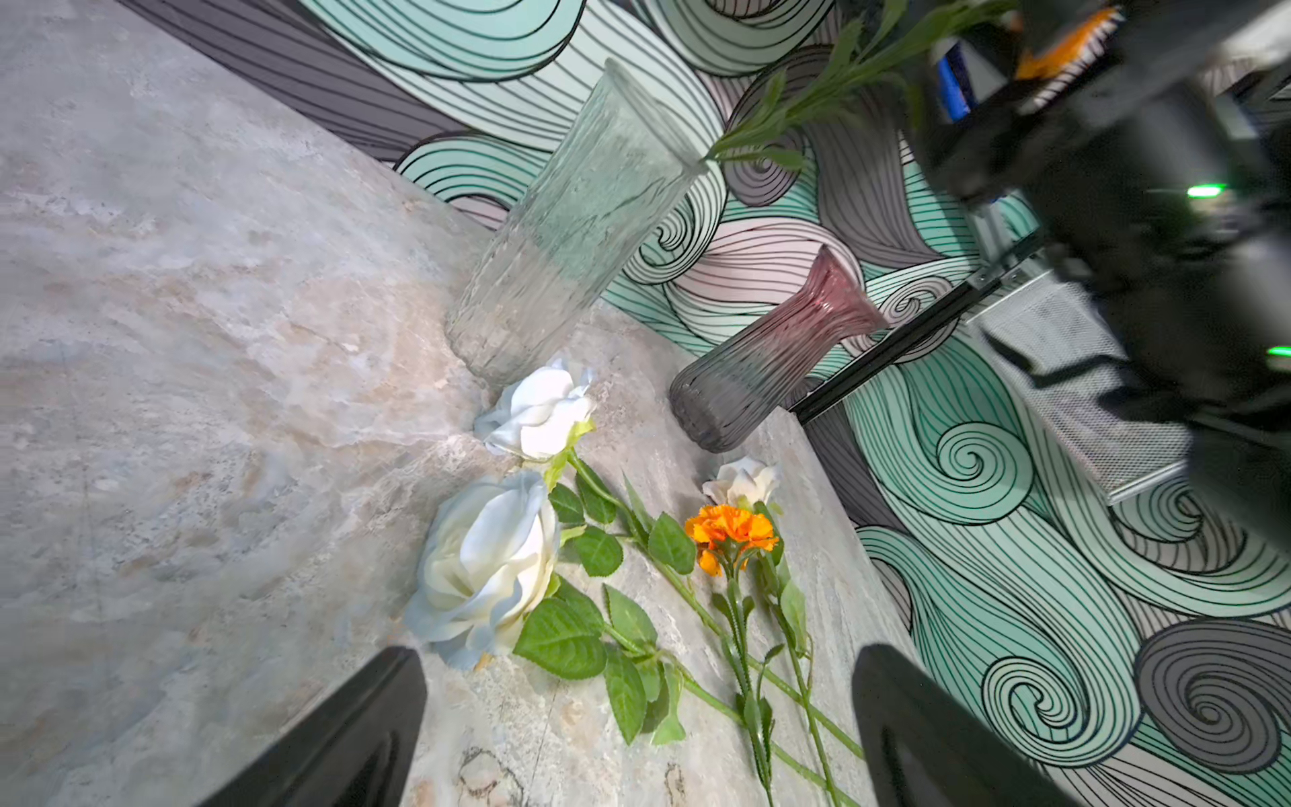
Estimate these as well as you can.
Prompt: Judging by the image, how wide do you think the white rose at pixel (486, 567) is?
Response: Around 6.3 centimeters

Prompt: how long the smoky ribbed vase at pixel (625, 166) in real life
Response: Around 19.9 centimeters

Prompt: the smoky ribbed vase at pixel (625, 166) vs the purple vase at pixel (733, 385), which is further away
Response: The purple vase

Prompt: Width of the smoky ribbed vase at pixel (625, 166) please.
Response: Around 7.4 centimeters

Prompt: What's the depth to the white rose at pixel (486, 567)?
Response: Around 19.5 centimeters

